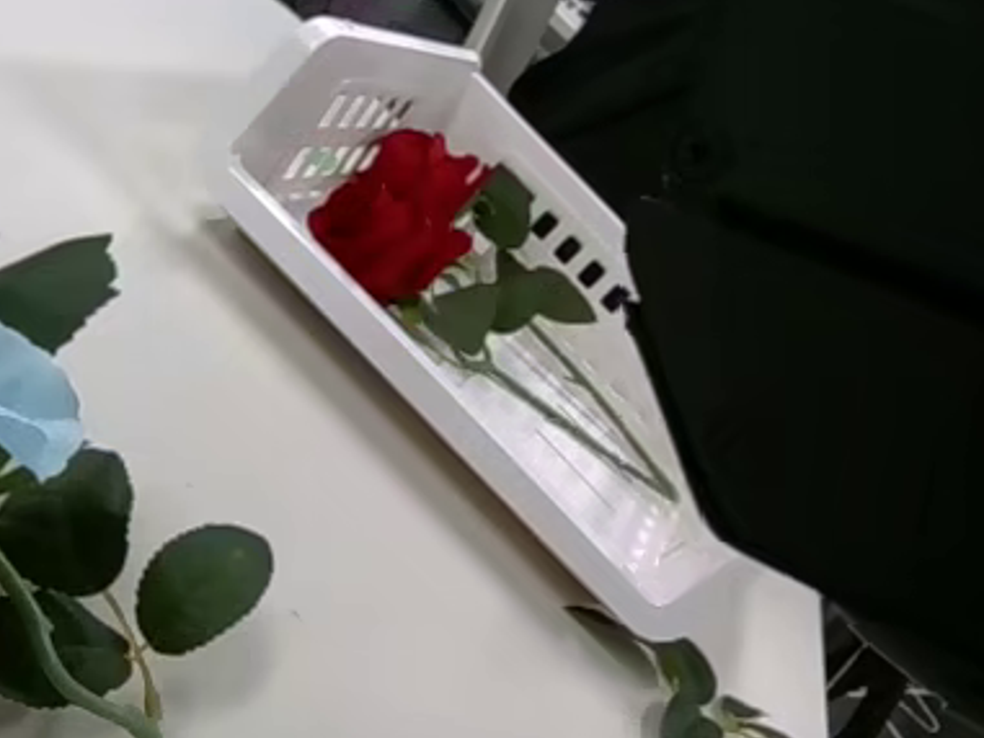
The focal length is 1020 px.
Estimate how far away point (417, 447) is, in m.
0.541
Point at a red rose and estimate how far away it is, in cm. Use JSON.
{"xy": [399, 225], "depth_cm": 54.5}
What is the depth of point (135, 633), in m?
0.326
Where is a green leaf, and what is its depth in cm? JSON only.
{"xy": [202, 587], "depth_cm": 30.2}
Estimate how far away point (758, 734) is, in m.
0.556
